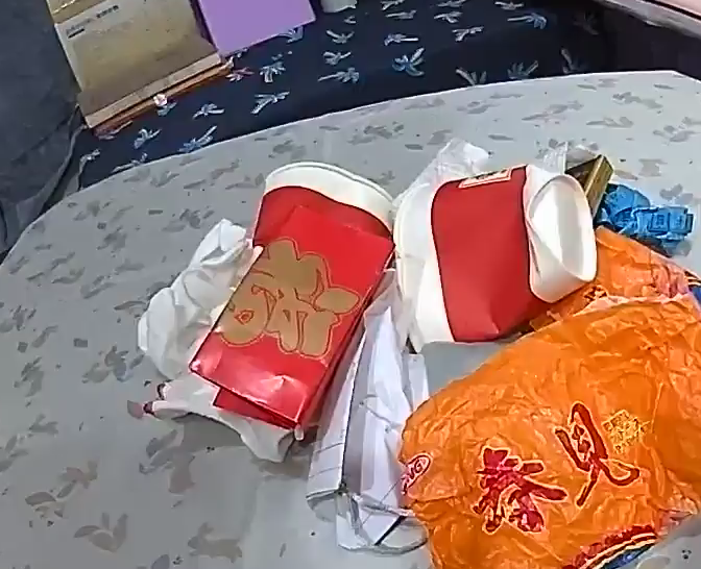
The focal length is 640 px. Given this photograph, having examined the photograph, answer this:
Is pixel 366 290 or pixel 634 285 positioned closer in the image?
pixel 366 290

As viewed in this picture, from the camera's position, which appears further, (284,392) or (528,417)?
(284,392)

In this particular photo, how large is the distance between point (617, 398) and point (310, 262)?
0.139 meters

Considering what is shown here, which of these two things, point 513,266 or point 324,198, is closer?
point 513,266

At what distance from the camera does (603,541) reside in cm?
19.8

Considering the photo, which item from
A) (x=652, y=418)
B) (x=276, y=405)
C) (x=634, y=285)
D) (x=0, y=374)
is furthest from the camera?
(x=0, y=374)

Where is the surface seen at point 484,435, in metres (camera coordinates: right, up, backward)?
(0.047, -0.053, -0.218)

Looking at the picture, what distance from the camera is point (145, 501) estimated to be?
29.3 centimetres

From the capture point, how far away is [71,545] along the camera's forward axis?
0.284 metres

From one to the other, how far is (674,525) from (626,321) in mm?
78

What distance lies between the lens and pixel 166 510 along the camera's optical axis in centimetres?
28.5

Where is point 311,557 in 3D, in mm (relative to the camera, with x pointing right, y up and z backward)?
(-19, -109, -245)

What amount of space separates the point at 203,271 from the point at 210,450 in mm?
92

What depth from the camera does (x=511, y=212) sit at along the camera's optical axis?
27.3 centimetres

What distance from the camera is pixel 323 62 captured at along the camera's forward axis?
0.808 meters

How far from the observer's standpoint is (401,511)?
240 mm

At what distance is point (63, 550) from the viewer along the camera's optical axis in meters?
0.283

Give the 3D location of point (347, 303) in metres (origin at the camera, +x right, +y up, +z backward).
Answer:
(-0.001, -0.008, -0.263)

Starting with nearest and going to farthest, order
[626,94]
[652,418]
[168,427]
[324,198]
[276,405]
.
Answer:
[652,418], [276,405], [168,427], [324,198], [626,94]

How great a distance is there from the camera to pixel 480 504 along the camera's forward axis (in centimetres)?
20.7

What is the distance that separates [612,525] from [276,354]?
0.143 metres

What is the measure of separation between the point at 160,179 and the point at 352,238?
36.6 cm
